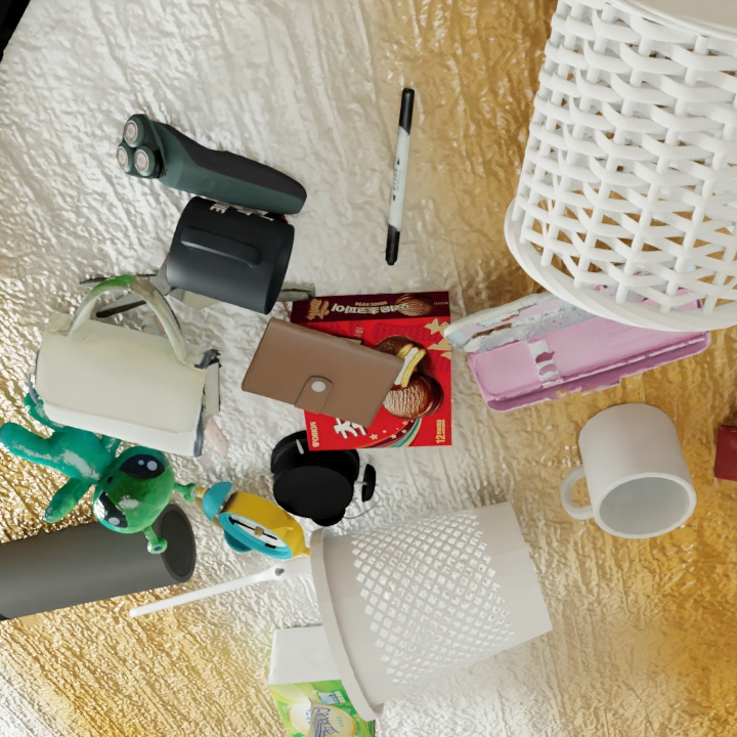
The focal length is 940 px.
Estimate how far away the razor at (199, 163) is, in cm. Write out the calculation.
Edge pixels: (121, 139), (299, 211)
Real span across the view ~ 14.3 cm
Apparent span = sqrt((299 - 121)**2 + (211 - 139)**2) = 192 px
Depth = focal length * real span / apparent span = 940 * 14.3 / 192 = 70.0 cm
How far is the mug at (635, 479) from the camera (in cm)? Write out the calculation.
Edge pixels: (559, 492), (695, 492)
Real span across the view ~ 12.8 cm
Apparent span = 695 - 559 = 136 px
Depth = focal length * real span / apparent span = 940 * 12.8 / 136 = 88.5 cm
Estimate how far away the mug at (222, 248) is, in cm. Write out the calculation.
Edge pixels: (172, 237), (286, 271)
Real span across the view ~ 8.8 cm
Apparent span = sqrt((286 - 172)**2 + (271 - 237)**2) = 119 px
Depth = focal length * real span / apparent span = 940 * 8.8 / 119 = 69.5 cm
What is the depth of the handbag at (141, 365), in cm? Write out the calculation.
Edge pixels: (34, 366), (219, 366)
Real span across the view ~ 15.3 cm
Apparent span = 219 - 34 = 185 px
Depth = focal length * real span / apparent span = 940 * 15.3 / 185 = 77.7 cm
